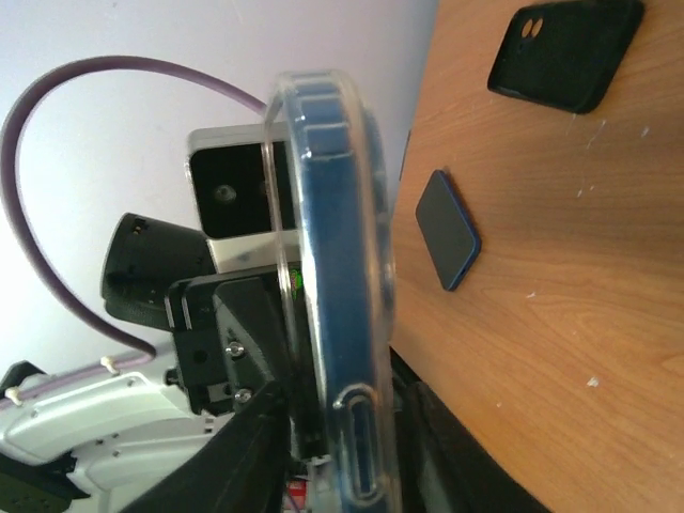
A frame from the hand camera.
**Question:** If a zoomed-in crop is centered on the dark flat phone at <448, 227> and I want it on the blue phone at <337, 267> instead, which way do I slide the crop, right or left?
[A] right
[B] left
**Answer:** B

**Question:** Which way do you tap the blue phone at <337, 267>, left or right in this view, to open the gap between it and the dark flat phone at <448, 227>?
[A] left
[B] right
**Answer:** A

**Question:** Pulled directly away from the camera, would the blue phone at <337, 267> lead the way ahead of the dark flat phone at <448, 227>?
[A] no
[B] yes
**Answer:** A

